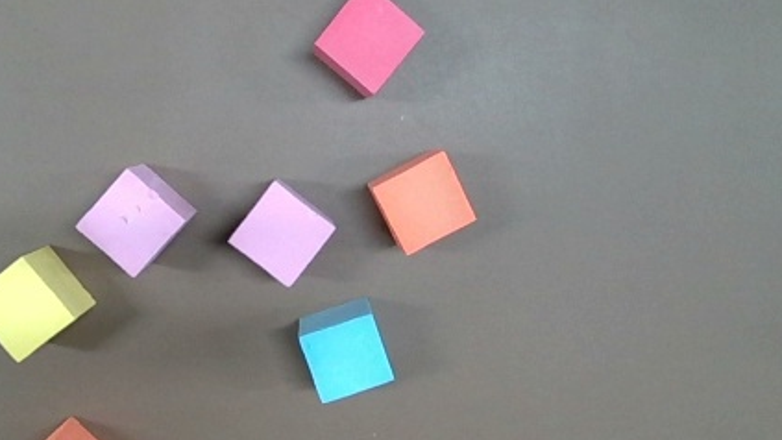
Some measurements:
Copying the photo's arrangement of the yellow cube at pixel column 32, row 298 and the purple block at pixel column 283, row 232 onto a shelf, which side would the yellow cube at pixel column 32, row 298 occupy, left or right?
Left.
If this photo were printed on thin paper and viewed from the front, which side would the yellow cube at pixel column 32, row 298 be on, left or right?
Left.
